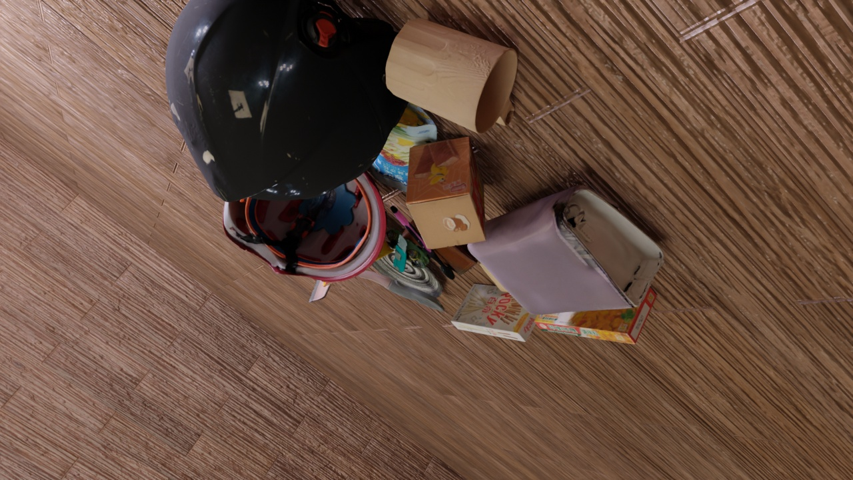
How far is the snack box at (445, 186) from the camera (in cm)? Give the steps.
Endpoints: (445, 140), (445, 247)
True span ≈ 13.2 cm
Apparent span = 247 − 140 = 107 px
Focal length ≈ 610 px
Depth = focal length × true span ÷ apparent span = 610 × 13.2 ÷ 107 = 75.3 cm
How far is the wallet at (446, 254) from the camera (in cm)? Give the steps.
Endpoints: (411, 221), (459, 275)
True span ≈ 11.7 cm
Apparent span = √((459 − 411)² + (275 − 221)²) = 72 px
Depth = focal length × true span ÷ apparent span = 610 × 11.7 ÷ 72 = 99.1 cm
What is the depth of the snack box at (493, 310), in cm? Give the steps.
Endpoints: (457, 310), (535, 326)
True span ≈ 13.1 cm
Apparent span = √((535 − 457)² + (326 − 310)²) = 80 px
Depth = focal length × true span ÷ apparent span = 610 × 13.1 ÷ 80 = 99.9 cm
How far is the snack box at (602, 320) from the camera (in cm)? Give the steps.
Endpoints: (535, 324), (657, 295)
True span ≈ 17.0 cm
Apparent span = √((657 − 535)² + (324 − 295)²) = 125 px
Depth = focal length × true span ÷ apparent span = 610 × 17.0 ÷ 125 = 83.0 cm
